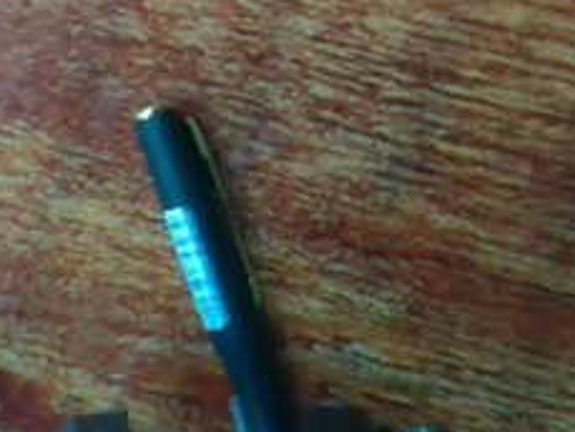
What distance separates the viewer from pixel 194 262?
0.266 metres

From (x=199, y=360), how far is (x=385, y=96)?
0.078 metres

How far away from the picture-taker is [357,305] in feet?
0.910

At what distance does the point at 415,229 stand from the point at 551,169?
3.5 cm

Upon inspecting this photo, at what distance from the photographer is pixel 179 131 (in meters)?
0.264

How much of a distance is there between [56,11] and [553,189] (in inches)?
5.00

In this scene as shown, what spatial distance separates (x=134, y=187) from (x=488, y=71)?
0.294 feet

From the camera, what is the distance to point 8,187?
10.86 inches

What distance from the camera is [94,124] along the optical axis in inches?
10.78

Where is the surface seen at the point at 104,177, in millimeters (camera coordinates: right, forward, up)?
(-45, 275, 9)

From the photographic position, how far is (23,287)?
0.278m

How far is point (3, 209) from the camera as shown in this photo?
0.908 ft

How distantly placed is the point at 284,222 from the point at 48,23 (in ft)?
0.247

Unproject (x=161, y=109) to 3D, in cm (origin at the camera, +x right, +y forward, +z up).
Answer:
(-3.0, 26.4, 2.5)

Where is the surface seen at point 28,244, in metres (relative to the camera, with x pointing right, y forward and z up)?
(-0.063, 0.277, -0.007)

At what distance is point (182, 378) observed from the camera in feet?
0.919

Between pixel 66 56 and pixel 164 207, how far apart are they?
45 mm

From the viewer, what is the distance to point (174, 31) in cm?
27.1
